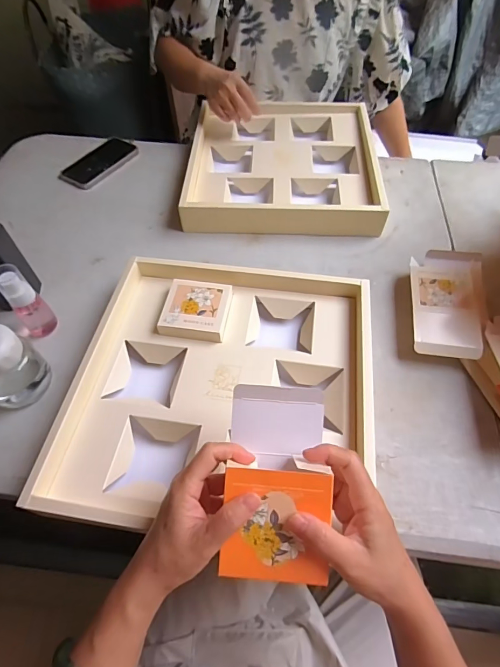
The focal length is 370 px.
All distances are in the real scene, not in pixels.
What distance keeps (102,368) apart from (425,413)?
41.2 cm

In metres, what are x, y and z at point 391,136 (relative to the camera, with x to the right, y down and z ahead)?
(0.403, -0.562, 1.068)

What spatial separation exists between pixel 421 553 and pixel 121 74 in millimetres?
2101

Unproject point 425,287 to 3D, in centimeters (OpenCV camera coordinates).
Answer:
(25.4, -6.7, 54.1)

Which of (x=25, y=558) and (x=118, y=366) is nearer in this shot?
(x=118, y=366)

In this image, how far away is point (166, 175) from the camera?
0.75 metres

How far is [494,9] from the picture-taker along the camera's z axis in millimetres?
1399

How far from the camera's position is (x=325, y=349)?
49.1 centimetres

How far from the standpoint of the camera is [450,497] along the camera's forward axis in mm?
420

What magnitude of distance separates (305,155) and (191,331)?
469mm

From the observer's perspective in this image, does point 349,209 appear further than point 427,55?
No

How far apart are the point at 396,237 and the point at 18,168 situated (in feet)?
2.51

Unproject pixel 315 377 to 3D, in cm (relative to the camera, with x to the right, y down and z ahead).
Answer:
(8.4, 5.7, 48.3)

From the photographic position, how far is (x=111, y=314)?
19.61 inches

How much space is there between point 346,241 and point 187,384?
1.275ft

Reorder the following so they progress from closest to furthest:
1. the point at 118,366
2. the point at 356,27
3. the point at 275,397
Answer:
the point at 275,397 → the point at 118,366 → the point at 356,27

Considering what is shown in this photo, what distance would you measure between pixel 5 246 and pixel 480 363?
65.1cm

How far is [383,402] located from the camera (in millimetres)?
484

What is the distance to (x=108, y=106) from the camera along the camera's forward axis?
5.984 feet

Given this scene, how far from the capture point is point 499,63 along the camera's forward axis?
4.877ft

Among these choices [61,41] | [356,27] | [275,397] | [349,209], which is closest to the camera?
[275,397]

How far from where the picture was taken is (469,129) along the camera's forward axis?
5.238 feet

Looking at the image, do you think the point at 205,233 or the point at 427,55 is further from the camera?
the point at 427,55
